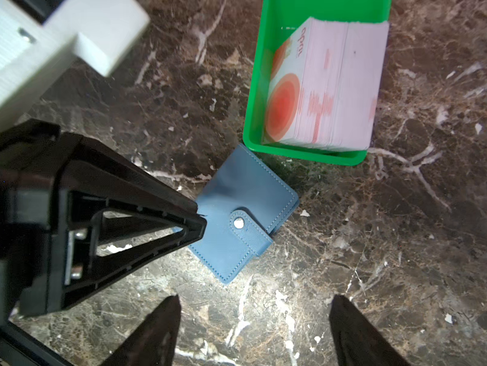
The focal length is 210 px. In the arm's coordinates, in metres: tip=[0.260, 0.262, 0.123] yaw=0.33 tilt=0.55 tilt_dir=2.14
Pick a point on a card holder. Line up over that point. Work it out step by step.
Card holder: pixel (241, 215)
Where the gripper would land: (270, 251)
Gap right in the picture ≈ -0.024 m
Gap up in the picture ≈ 0.034 m
Picture right, in the arm's axes = (cos(yaw), sin(yaw)) = (cos(0.33), sin(0.33)) = (0.946, 0.324)
Picture up, in the arm's axes = (-sin(yaw), cos(yaw)) = (-0.324, 0.946)
Move = gap right × picture right + gap up × picture up = -0.024 × (0.946, 0.324) + 0.034 × (-0.324, 0.946) = (-0.034, 0.024) m
New position = tip + move = (0.260, 0.262) + (-0.034, 0.024) = (0.226, 0.286) m
Length of the move = √((-0.034)² + 0.024²) = 0.042 m
Lined up already (within 0.02 m)? 0.042 ≥ 0.02, so no
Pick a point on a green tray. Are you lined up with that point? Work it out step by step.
Green tray: pixel (254, 95)
Where the gripper would land: (270, 251)
Gap right in the picture ≈ -0.009 m
Gap up in the picture ≈ 0.127 m
Picture right, in the arm's axes = (cos(yaw), sin(yaw)) = (cos(0.33), sin(0.33)) = (0.946, 0.324)
Picture up, in the arm's axes = (-sin(yaw), cos(yaw)) = (-0.324, 0.946)
Move = gap right × picture right + gap up × picture up = -0.009 × (0.946, 0.324) + 0.127 × (-0.324, 0.946) = (-0.050, 0.117) m
New position = tip + move = (0.260, 0.262) + (-0.050, 0.117) = (0.210, 0.379) m
Length of the move = √((-0.050)² + 0.117²) = 0.127 m
Lined up (within 0.02 m)? 0.127 ≥ 0.02, so no
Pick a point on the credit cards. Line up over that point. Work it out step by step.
Credit cards: pixel (337, 85)
Where the gripper would land: (270, 251)
Gap right in the picture ≈ 0.053 m
Gap up in the picture ≈ 0.127 m
Picture right, in the arm's axes = (cos(yaw), sin(yaw)) = (cos(0.33), sin(0.33)) = (0.946, 0.324)
Picture up, in the arm's axes = (-sin(yaw), cos(yaw)) = (-0.324, 0.946)
Move = gap right × picture right + gap up × picture up = 0.053 × (0.946, 0.324) + 0.127 × (-0.324, 0.946) = (0.009, 0.137) m
New position = tip + move = (0.260, 0.262) + (0.009, 0.137) = (0.269, 0.399) m
Length of the move = √(0.009² + 0.137²) = 0.137 m
Lined up already (within 0.02 m)? 0.137 ≥ 0.02, so no
